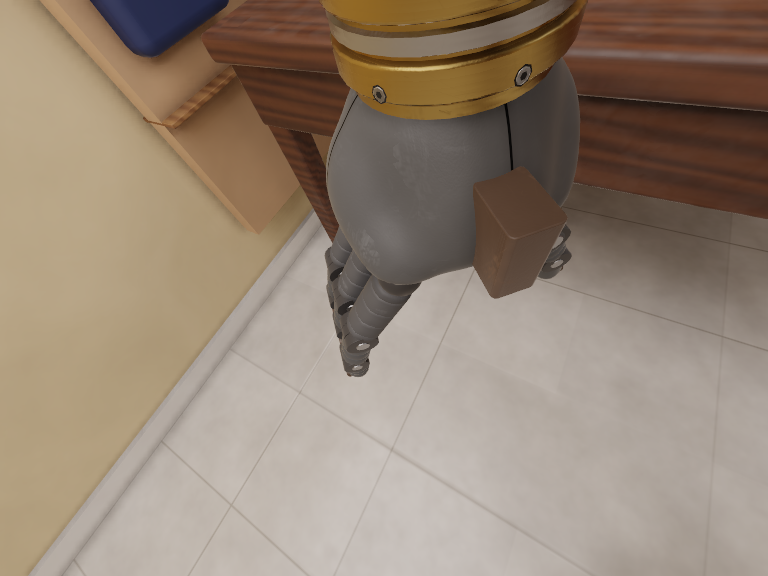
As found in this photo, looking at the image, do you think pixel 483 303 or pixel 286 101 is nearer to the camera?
pixel 286 101

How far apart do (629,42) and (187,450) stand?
4.759 feet

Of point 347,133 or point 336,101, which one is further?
point 336,101

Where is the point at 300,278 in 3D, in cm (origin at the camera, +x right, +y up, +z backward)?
(-37.1, 4.2, -130.4)

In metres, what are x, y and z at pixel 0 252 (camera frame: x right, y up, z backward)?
(-0.785, 0.073, -0.600)

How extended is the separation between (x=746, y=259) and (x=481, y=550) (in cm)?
127.5

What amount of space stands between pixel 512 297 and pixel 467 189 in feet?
3.627

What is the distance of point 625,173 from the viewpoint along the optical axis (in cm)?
41.0

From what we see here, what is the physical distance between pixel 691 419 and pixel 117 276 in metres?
1.628

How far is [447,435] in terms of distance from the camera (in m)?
0.908

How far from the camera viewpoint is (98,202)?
70.5 centimetres

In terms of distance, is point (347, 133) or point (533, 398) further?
point (533, 398)

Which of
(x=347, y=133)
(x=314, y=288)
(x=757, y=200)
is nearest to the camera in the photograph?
(x=347, y=133)

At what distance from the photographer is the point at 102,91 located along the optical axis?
647 mm

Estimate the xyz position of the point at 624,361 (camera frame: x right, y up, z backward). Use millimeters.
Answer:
(753, -230, -917)

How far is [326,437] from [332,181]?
1036 mm

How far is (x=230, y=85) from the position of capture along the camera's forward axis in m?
0.798

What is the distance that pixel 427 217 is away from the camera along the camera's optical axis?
8.5 centimetres

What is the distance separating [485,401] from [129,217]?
1.144m

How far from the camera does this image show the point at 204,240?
969mm

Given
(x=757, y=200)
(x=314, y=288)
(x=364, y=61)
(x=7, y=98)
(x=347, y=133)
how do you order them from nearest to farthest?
(x=364, y=61) < (x=347, y=133) < (x=757, y=200) < (x=7, y=98) < (x=314, y=288)

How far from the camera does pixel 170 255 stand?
891 mm

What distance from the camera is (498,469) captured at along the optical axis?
844 millimetres
